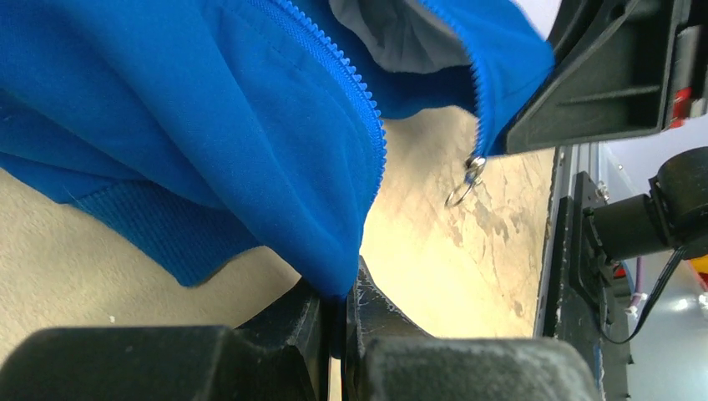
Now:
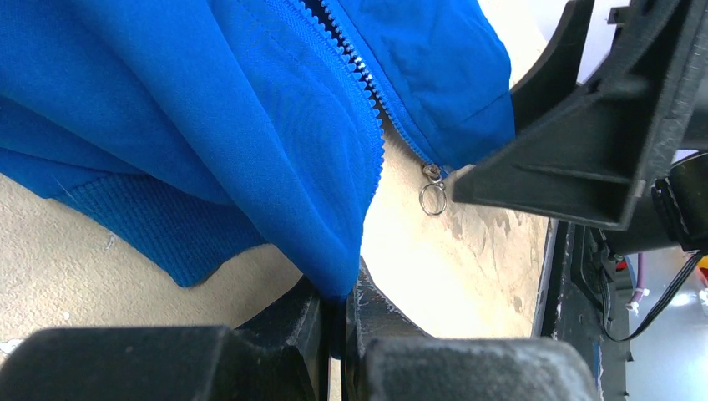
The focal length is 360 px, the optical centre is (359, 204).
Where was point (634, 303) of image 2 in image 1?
[632, 307]
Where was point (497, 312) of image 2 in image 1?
[498, 317]
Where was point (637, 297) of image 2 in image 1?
[635, 302]
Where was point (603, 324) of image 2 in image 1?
[602, 327]
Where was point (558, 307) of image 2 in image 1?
[558, 311]
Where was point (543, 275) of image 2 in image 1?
[542, 281]
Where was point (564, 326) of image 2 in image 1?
[564, 329]
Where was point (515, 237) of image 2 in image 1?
[514, 244]
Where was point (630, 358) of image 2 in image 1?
[631, 361]
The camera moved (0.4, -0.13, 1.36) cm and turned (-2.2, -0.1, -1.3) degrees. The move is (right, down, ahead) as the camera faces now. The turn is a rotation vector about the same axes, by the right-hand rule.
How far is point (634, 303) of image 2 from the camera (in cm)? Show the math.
Match in image 1: (632, 307)
Lens distortion: small
With the camera's turn undone = (632, 307) rotated by (2.2, 0.1, 1.3) degrees = (628, 298)
Shift in x = 628 - 634 = -6 px, too small to triangulate
Depth ≈ 39.4 cm
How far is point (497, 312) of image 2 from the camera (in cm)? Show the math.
Match in image 1: (498, 317)
Lens distortion: small
With the camera's turn undone = (498, 317) rotated by (2.2, 0.1, 1.3) degrees = (495, 305)
Shift in y = 305 - 312 = -7 px, too small to triangulate
Depth ≈ 24.4 cm
